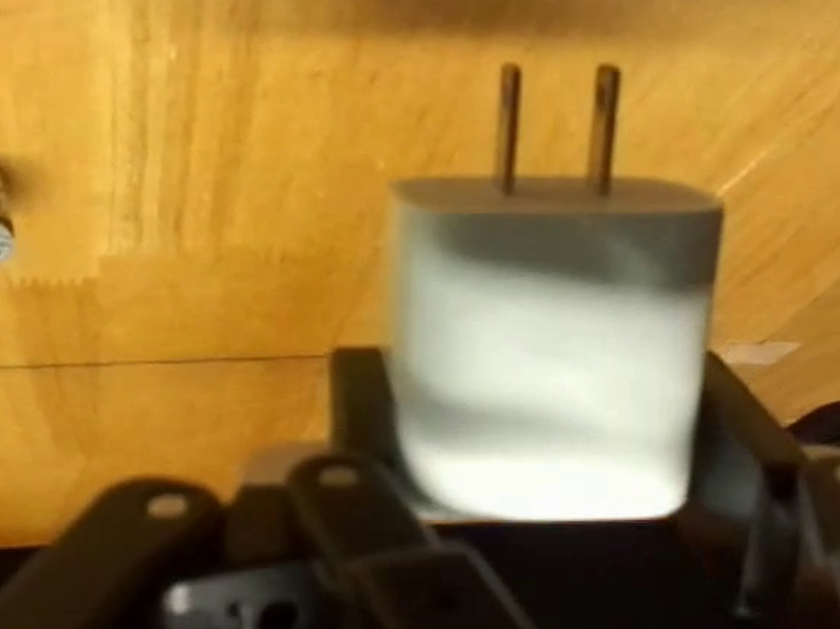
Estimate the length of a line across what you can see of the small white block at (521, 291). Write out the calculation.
Actual size ≈ 4.2 cm
Edge pixels: (392, 286), (712, 300)
Size in the image = sqrt((712 - 392)^2 + (300 - 286)^2) = 320 px
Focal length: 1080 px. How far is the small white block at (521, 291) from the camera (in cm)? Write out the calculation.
Depth = focal length * actual size / size in the image = 1080 * 4.2 / 320 = 14.2 cm
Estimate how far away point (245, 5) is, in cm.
20.1
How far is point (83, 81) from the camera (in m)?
0.216
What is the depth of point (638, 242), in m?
0.137
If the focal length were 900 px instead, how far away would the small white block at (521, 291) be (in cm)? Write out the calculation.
Depth = focal length * actual size / size in the image = 900 * 4.2 / 320 = 11.8 cm
